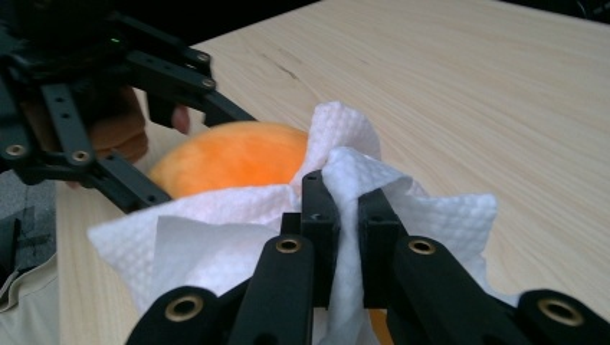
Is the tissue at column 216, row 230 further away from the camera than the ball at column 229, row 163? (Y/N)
N

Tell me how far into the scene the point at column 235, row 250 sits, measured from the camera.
Somewhere near 9.0 centimeters.

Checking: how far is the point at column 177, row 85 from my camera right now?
I'd say 17.3 centimeters.

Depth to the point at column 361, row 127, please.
The depth is 12.3 centimeters.

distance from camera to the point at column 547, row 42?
Roughly 35.3 centimeters from the viewpoint.

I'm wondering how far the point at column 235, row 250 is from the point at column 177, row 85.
Straight line: 12.0 centimeters.

